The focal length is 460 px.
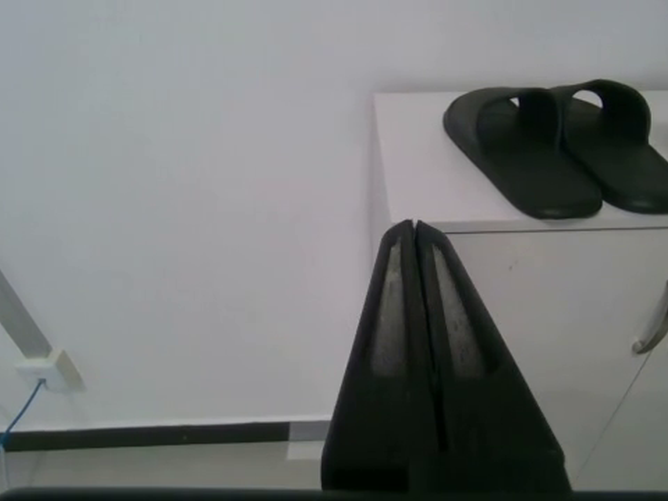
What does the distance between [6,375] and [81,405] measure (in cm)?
12.6

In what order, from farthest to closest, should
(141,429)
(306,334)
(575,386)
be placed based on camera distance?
1. (141,429)
2. (306,334)
3. (575,386)

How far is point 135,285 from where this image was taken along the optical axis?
682mm

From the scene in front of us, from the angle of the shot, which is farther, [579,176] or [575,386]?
[575,386]

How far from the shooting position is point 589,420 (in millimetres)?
454

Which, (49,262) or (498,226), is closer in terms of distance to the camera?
(498,226)

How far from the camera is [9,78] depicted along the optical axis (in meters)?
0.52

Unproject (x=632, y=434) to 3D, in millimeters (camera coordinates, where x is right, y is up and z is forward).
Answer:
(332, -206, 473)

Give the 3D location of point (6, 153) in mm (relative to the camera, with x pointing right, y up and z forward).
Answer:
(-381, 113, 566)

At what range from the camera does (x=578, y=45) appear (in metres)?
0.49

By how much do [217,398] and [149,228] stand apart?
368mm

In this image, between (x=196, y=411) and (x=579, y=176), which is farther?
(x=196, y=411)

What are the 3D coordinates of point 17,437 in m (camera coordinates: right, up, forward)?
(-0.589, -0.350, 0.897)

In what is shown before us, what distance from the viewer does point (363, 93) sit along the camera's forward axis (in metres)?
0.52

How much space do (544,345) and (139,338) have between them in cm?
61.5

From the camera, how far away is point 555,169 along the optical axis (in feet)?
1.07

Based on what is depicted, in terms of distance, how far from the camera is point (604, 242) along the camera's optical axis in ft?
1.01

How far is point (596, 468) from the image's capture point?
1.701 ft

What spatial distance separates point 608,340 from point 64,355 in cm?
78.1

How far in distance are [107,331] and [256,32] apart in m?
0.51

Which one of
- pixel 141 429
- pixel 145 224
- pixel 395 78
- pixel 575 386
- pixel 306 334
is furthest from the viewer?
pixel 141 429

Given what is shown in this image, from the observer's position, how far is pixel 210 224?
2.038 ft

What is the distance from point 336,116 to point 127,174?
265 mm
